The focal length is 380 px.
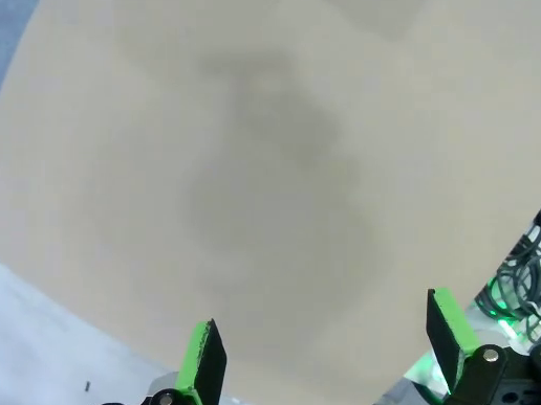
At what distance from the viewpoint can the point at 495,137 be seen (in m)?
0.354

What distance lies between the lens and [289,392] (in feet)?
1.502

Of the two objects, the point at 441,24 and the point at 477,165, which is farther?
the point at 477,165

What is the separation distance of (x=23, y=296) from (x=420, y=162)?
5.786 feet

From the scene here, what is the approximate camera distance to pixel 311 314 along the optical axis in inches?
16.47

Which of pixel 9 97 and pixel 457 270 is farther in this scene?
pixel 457 270

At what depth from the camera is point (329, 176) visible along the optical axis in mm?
370

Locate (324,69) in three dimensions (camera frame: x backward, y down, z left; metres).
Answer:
(-0.338, -0.124, -0.050)

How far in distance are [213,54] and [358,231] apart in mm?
227

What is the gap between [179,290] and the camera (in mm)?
410

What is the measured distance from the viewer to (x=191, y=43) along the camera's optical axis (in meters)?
0.331

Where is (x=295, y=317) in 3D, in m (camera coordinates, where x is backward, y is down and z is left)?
(-0.420, 0.131, -0.028)

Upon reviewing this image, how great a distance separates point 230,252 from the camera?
395 millimetres

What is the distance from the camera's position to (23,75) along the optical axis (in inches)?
13.17

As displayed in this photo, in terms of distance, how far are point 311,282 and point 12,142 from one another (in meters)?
0.373

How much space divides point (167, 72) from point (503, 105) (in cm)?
34.5

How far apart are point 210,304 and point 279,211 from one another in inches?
5.29

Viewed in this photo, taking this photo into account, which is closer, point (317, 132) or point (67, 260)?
point (317, 132)

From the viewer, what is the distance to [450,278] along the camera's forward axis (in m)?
0.405

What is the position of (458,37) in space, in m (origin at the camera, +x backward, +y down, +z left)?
(-0.324, -0.167, -0.187)

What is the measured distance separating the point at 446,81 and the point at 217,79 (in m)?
0.223
